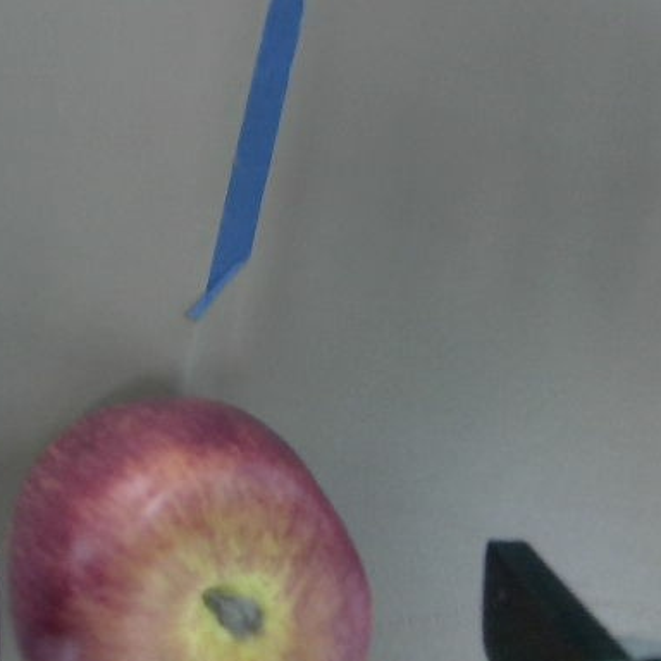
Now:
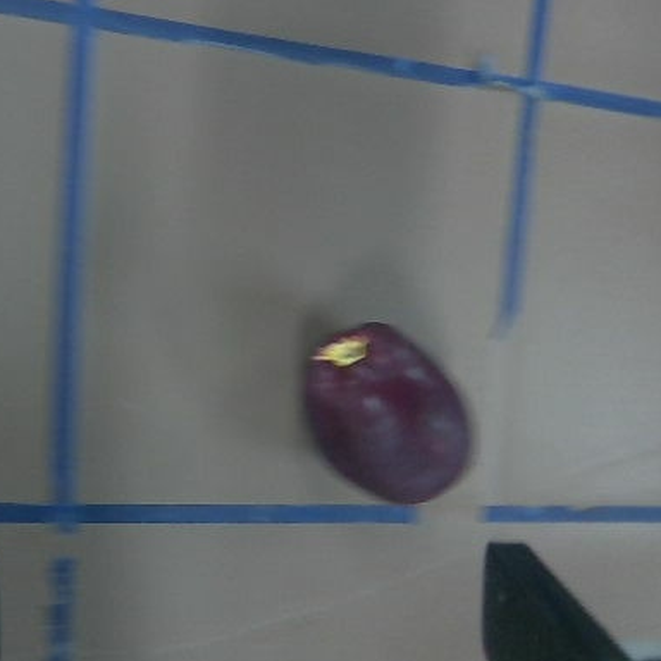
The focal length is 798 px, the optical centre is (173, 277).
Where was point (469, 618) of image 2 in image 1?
out of view
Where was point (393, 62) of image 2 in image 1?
out of view
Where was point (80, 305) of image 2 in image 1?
out of view
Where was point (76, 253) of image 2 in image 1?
out of view
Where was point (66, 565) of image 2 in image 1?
out of view
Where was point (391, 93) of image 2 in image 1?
out of view
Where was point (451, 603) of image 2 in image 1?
out of view
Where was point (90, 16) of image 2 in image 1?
out of view
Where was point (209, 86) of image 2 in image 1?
out of view
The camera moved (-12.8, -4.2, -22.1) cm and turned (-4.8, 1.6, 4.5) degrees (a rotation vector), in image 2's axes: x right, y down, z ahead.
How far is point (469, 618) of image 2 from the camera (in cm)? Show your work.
In image 1: out of view, so can't triangulate
Estimated depth ≈ 45.4 cm
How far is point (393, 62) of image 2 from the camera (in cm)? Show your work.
In image 1: out of view, so can't triangulate
Estimated depth ≈ 41.1 cm
